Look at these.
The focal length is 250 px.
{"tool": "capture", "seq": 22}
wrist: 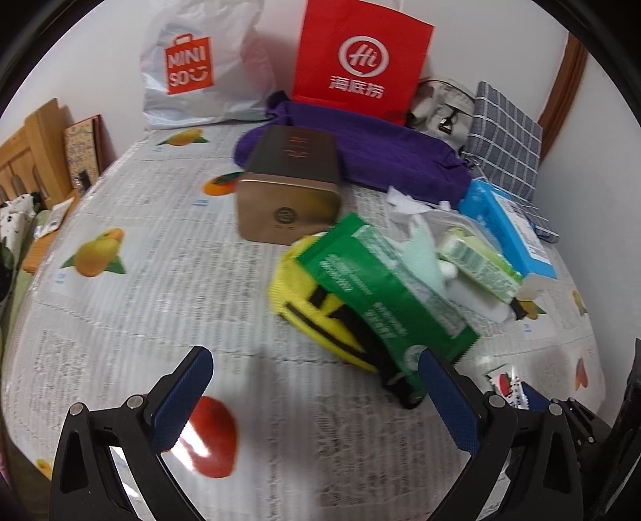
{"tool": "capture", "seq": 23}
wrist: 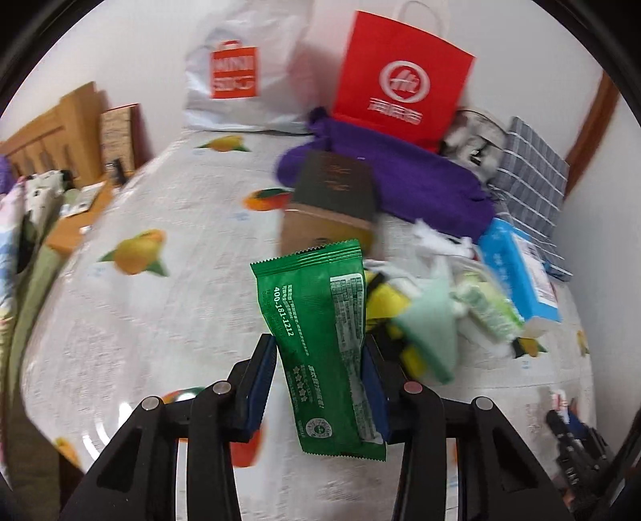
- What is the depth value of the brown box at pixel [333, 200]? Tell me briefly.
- Around 20.2 centimetres.
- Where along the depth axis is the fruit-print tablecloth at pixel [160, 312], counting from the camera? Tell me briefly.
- Roughly 17.9 centimetres from the viewpoint.
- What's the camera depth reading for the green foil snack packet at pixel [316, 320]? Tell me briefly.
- It's 10.2 centimetres away.
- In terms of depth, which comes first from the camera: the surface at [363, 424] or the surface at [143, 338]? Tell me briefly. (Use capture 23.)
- The surface at [363, 424] is closer to the camera.
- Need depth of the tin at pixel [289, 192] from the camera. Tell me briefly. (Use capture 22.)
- Roughly 16.9 centimetres.
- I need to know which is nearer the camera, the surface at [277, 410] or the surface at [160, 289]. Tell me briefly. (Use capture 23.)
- I'd say the surface at [277, 410].
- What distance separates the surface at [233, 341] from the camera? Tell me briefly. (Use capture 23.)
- 18.0 centimetres or so.
